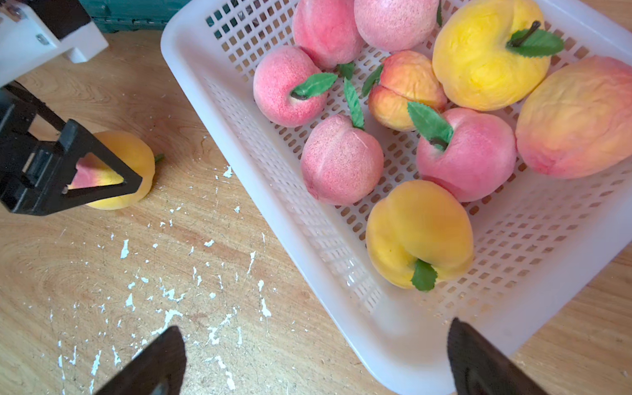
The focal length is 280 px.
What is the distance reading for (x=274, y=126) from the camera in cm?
33.1

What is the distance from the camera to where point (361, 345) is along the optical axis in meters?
0.16

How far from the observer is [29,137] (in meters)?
0.21

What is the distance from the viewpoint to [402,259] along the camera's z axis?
20.5 centimetres

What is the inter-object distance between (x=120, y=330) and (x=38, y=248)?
0.16 metres

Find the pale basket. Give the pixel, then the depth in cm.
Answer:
(180, 61), 24.5 cm

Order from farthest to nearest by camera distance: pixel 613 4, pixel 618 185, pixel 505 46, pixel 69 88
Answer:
pixel 69 88
pixel 613 4
pixel 505 46
pixel 618 185

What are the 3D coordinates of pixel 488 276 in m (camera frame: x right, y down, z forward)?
(0.119, 0.050, 0.197)

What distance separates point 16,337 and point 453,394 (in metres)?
0.45

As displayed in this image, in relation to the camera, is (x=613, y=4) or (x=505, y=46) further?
(x=613, y=4)

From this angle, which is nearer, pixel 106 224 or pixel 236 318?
pixel 236 318

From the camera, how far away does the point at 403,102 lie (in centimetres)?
24.7

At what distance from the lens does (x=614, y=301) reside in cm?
23.8

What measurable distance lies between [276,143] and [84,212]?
0.831 feet

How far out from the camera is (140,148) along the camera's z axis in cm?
30.0

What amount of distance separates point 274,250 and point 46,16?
255mm

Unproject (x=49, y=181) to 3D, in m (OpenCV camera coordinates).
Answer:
(-0.200, -0.011, 0.211)

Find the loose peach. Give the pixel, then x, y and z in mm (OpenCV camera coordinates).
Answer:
(129, 157), at (-191, -39, 286)

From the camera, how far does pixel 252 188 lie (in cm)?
20.0
